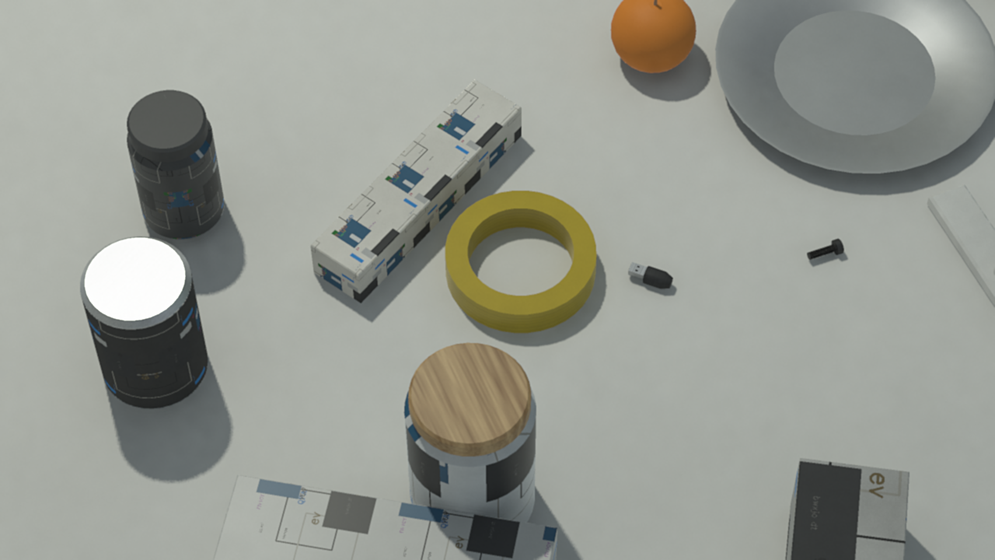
Work out how far the jar near (175, 164) is from the camera's viewpoint. Answer in m. Digits only. Answer: 1.63
Compute the depth of the spot at pixel (809, 252) in camera coordinates. Answer in m. Digits only. Answer: 1.68
How far away from the viewer does the box near (416, 190) sit? Answer in m. Digits only. Answer: 1.68
Kindly provide the distance between the spot at pixel (734, 7) and the plate near (858, 78). Answer in m. Digits only. Answer: 0.11
Find the depth of the plug near (651, 275). Answer in m. Digits only. Answer: 1.67
Guess how far the plate near (858, 78) is from the lens. Answer in m. Digits only. Answer: 1.78
